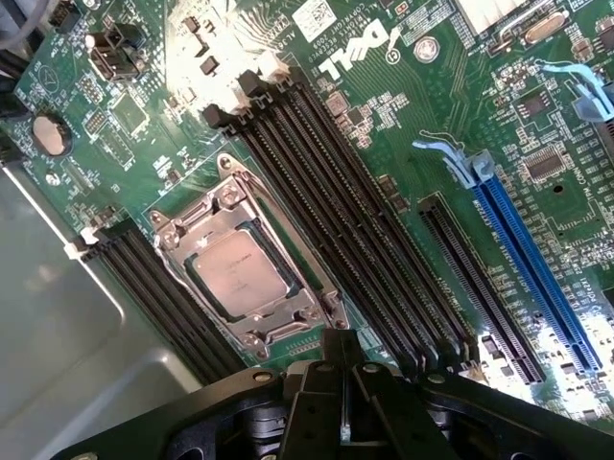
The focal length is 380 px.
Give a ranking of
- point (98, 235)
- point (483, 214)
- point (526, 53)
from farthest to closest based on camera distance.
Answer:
point (98, 235)
point (483, 214)
point (526, 53)

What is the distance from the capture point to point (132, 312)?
0.233 m

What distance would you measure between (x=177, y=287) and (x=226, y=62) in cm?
12.1

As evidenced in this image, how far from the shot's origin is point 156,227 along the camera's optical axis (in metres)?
0.199

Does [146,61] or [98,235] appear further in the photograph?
[98,235]

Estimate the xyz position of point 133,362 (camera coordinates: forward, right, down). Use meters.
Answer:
(0.222, -0.102, 0.076)

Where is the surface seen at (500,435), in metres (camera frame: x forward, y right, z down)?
(0.083, 0.043, 0.045)

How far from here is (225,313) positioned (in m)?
0.203

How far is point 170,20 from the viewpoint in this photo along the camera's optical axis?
151mm

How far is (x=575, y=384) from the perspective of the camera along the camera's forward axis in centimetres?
15.8

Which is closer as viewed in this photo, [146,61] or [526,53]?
[526,53]

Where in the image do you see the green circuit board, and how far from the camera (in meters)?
[452,115], 0.132 meters

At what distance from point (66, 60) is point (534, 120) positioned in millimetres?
201

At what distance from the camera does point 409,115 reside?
13.7cm

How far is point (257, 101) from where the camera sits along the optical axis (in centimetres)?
13.7

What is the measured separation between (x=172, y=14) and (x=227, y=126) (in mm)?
53

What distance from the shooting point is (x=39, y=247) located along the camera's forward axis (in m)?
0.208

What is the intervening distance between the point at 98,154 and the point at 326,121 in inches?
4.94

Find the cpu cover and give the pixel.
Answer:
[288, 230]
